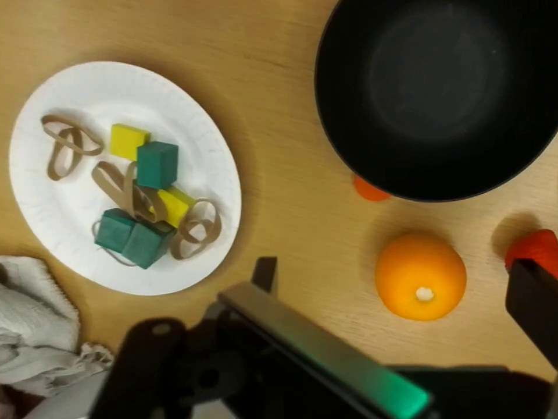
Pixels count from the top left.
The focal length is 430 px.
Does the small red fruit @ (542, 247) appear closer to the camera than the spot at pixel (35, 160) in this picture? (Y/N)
Y
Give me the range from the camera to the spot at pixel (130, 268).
47.3 cm
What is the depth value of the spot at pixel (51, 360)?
50.4 cm
